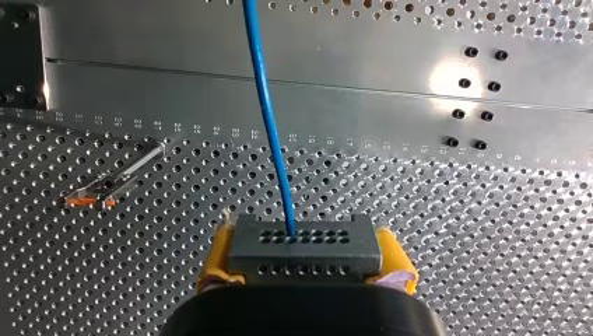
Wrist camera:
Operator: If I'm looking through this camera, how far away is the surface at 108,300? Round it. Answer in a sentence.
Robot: The estimated depth of the surface at 108,300 from the camera is 20 inches.
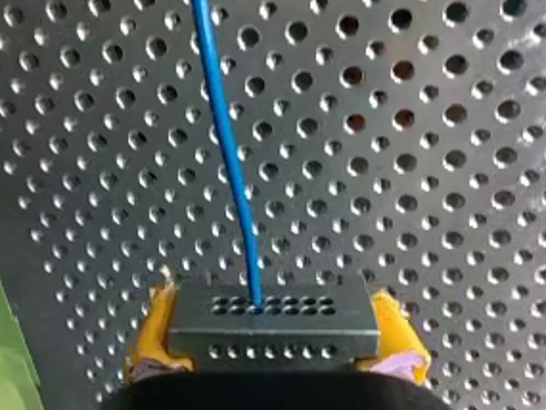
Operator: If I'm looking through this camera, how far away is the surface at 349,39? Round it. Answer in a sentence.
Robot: The estimated depth of the surface at 349,39 from the camera is 9 inches.
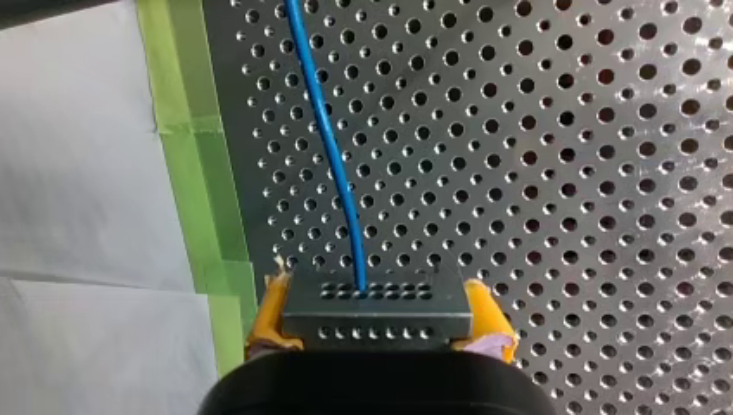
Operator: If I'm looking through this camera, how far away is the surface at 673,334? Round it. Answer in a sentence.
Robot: The estimated depth of the surface at 673,334 from the camera is 12 inches.
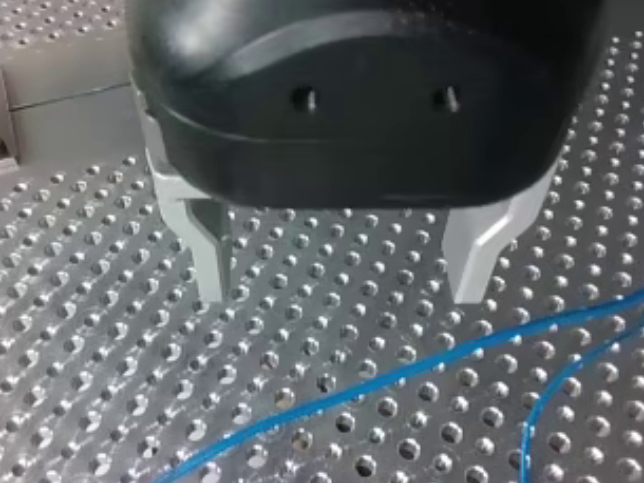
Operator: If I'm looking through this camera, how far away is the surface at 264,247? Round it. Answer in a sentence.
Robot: The estimated depth of the surface at 264,247 from the camera is 13 inches.
